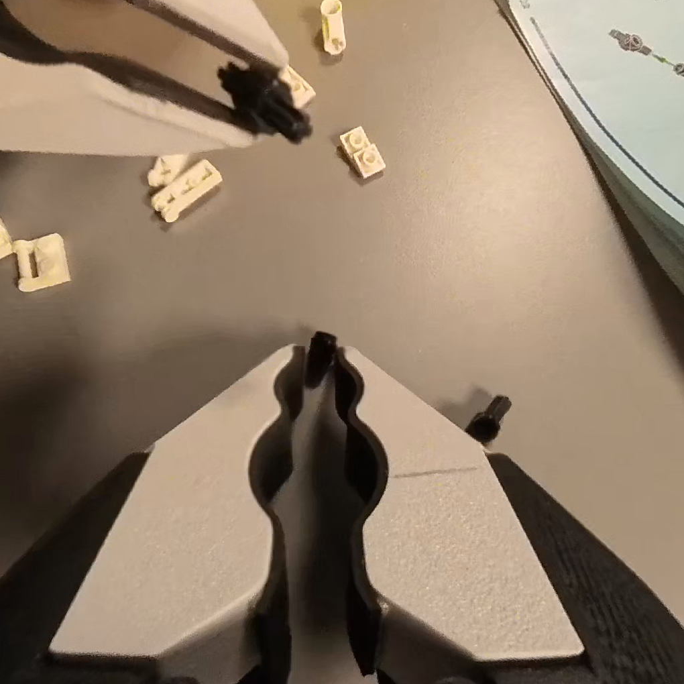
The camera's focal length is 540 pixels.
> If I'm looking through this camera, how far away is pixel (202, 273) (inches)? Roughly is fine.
7 inches
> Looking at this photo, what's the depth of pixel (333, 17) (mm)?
195 millimeters
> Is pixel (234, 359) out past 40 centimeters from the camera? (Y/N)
N
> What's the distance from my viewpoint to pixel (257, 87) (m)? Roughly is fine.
0.09 meters
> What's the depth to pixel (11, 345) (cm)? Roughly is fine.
16 centimeters
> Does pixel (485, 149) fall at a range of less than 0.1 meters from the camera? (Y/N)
N
